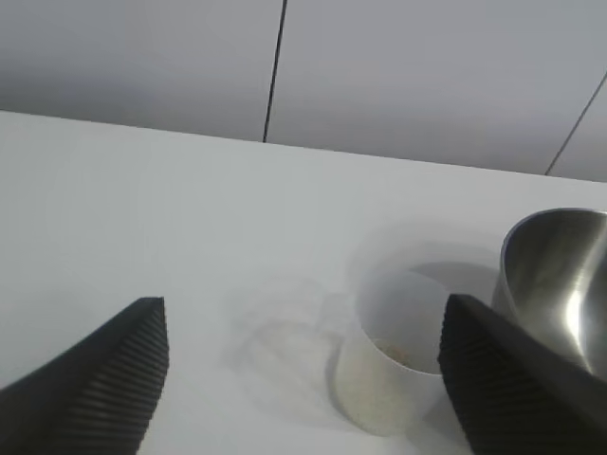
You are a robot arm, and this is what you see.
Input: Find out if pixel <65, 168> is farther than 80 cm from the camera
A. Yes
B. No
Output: B
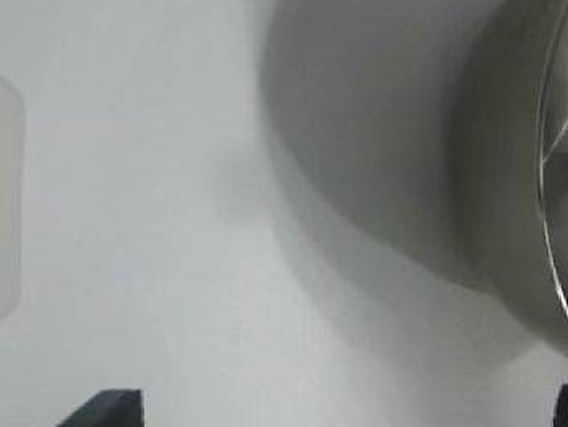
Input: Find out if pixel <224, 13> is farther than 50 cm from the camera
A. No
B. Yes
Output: A
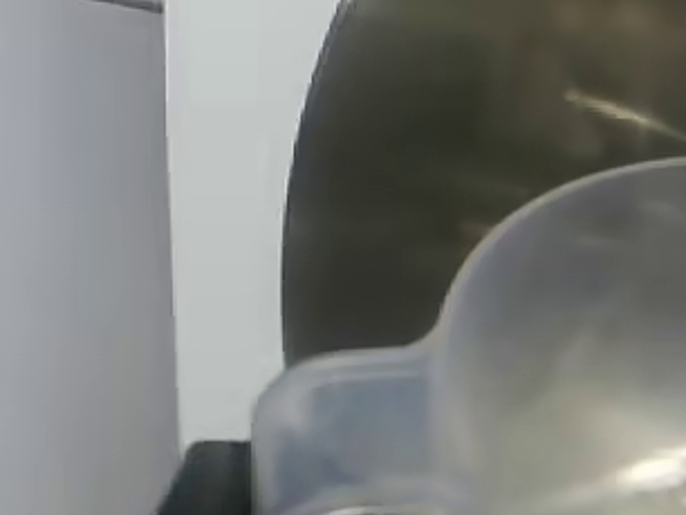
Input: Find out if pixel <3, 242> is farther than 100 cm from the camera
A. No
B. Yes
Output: A
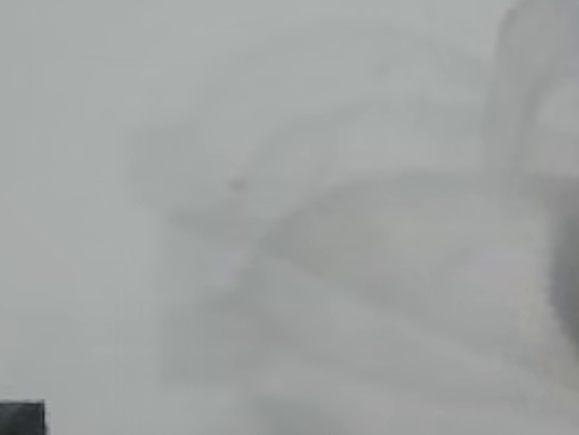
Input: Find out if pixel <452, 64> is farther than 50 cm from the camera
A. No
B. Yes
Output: A
